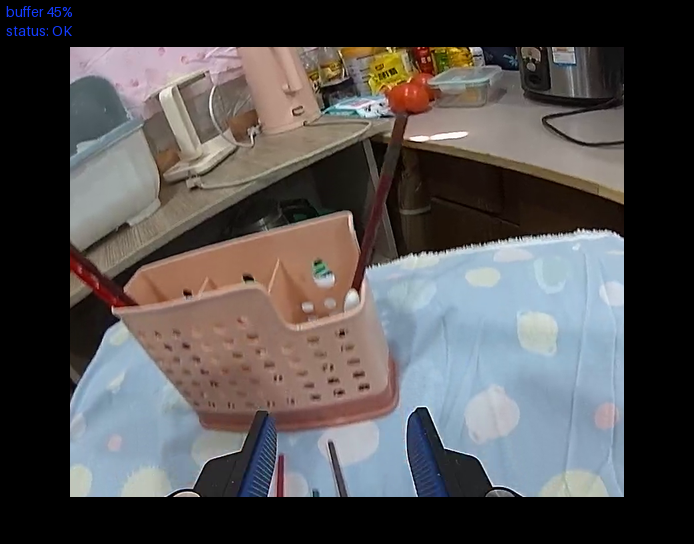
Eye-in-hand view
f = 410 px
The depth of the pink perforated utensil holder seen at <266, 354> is 28 cm.
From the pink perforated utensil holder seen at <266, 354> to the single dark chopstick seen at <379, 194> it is 13 cm.
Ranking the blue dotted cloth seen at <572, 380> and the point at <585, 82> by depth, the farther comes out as the point at <585, 82>.
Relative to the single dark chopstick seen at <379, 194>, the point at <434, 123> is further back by 53 cm.
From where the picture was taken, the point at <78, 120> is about 72 cm away.
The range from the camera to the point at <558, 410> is 26 cm.
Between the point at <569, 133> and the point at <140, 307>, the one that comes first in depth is the point at <140, 307>.
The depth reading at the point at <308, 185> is 104 cm.
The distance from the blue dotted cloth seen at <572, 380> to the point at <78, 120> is 97 cm.
